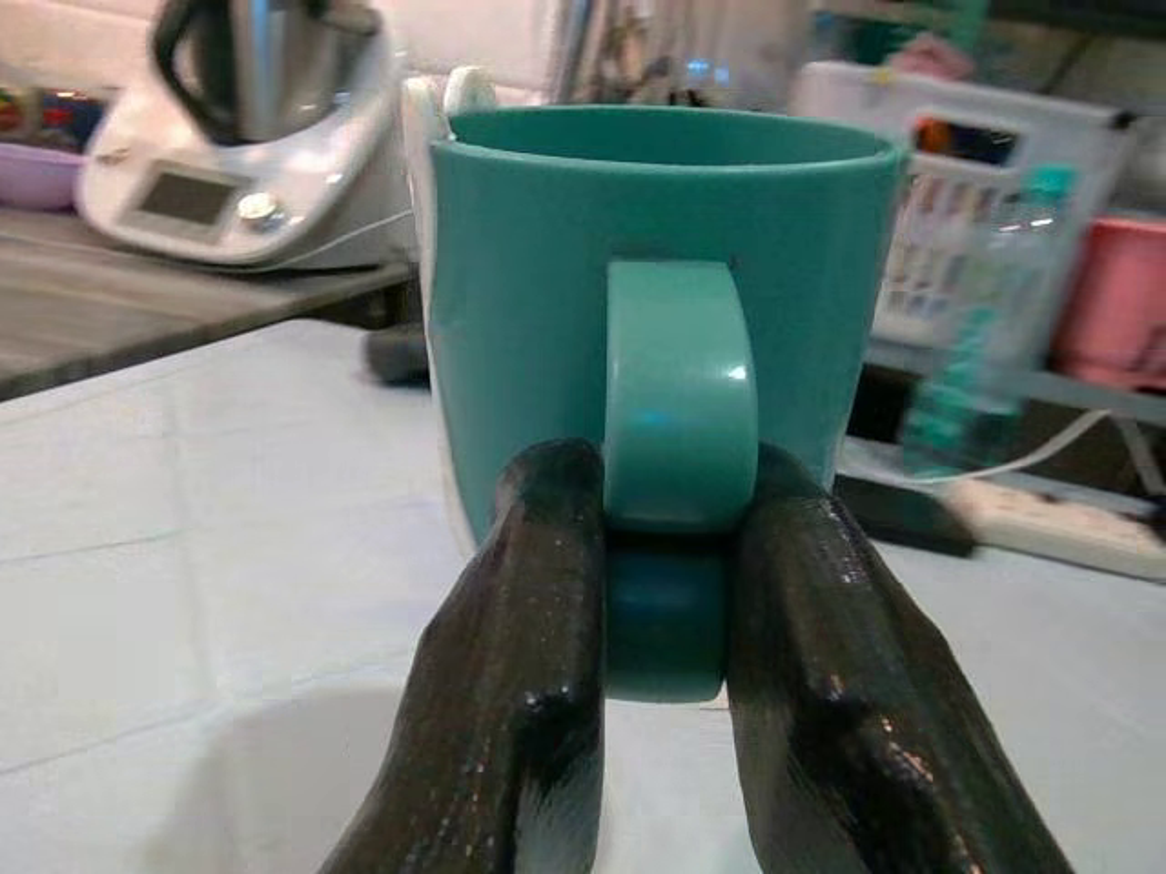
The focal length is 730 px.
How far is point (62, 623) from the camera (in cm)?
23.8
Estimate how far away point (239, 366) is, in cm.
50.6
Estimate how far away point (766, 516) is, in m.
0.075
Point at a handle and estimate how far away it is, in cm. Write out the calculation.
Pixel: (678, 416)
Edges: (607, 396), (755, 396)
Size in pixels = 755 - 607 = 148 px
Physical size ≈ 1.5 cm
Depth = focal length * physical size / size in pixels = 730 * 1.5 / 148 = 7.4 cm
